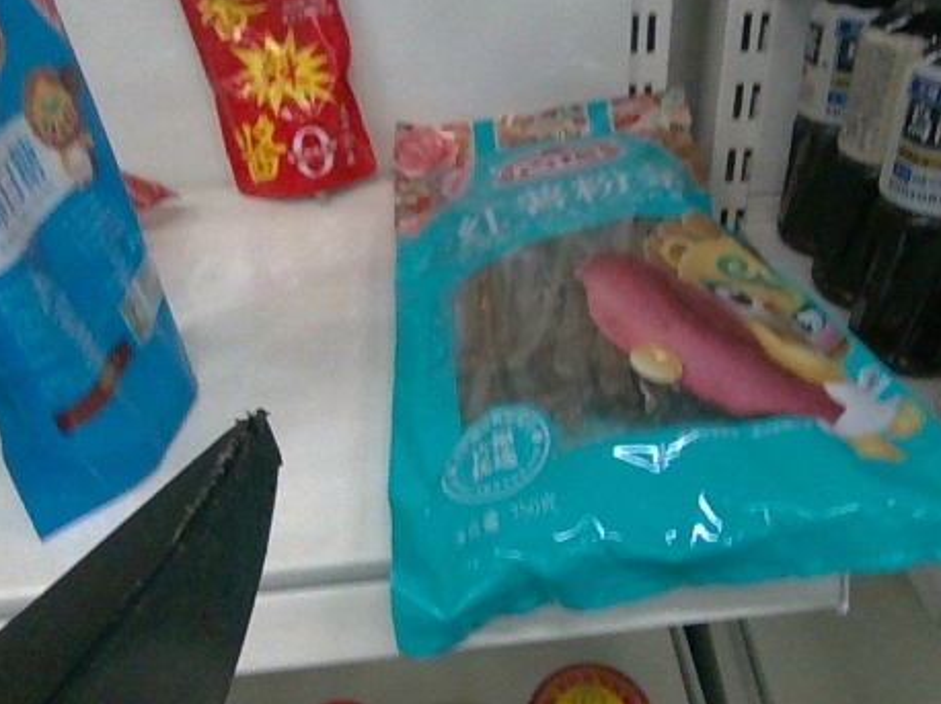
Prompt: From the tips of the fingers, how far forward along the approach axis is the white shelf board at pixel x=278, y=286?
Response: 309 millimeters.

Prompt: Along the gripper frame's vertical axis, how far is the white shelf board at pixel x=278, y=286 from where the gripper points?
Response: 167 millimeters down.

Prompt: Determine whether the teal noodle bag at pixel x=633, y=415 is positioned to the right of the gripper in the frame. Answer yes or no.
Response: Yes.

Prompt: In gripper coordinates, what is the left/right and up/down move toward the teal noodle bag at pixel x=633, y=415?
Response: 27 millimeters right, 122 millimeters down.

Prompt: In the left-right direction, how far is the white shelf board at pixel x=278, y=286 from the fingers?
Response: 147 millimeters left.

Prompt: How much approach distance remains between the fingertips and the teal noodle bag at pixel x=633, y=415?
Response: 150 millimeters.

